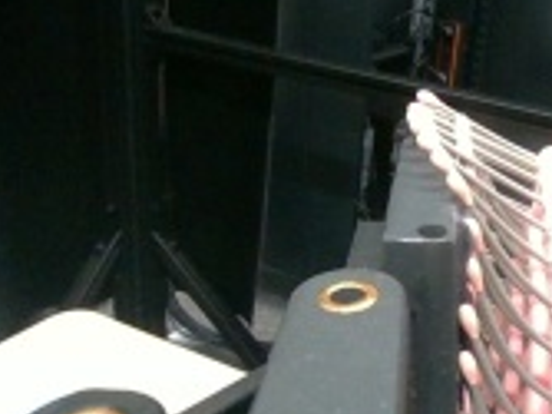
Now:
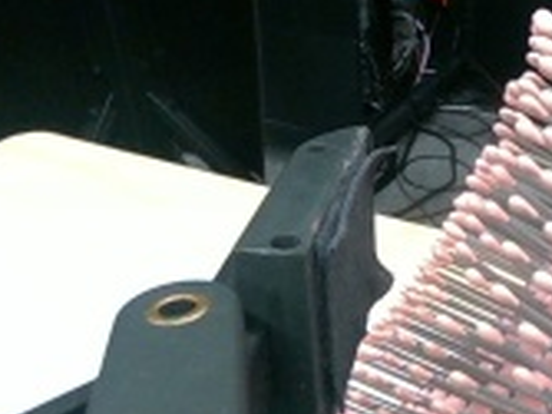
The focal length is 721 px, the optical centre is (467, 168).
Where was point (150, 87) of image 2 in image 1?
[156, 228]
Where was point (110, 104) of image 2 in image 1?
[117, 241]
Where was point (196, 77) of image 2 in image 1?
[201, 223]
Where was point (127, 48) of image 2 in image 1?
[141, 190]
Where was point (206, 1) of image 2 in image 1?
[223, 157]
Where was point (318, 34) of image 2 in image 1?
[321, 193]
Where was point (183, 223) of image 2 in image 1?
out of view
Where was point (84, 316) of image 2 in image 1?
out of view
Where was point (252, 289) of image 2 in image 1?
on the gripper
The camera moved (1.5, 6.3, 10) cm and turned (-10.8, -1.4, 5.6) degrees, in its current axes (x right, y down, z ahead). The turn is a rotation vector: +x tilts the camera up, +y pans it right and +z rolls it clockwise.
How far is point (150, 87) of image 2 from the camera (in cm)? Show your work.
Match in image 1: (156, 228)
Lens distortion: small
With the camera's turn undone = (156, 228) rotated by (10.8, 1.4, -5.6) degrees = (178, 121)
Shift in y = 121 − 87 = 34 px
Pixels from centre = 121 − 168 = -47 px
Depth = (focal length × move down − pixels from centre × move ahead) / shift = (721 × 6.3 − (-47) × 10) / 34 = (4542.3 − (-470)) / 34 = 5012.3 / 34 = 147.4 cm
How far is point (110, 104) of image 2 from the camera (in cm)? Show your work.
Match in image 1: (117, 241)
Lens distortion: small
With the camera's turn undone = (117, 241) rotated by (10.8, 1.4, -5.6) degrees = (142, 137)
Shift in y = 137 − 104 = 33 px
Pixels from centre = 137 − 168 = -31 px
Depth = (focal length × move down − pixels from centre × move ahead) / shift = (721 × 6.3 − (-31) × 10) / 33 = (4542.3 − (-310)) / 33 = 4852.3 / 33 = 147.0 cm
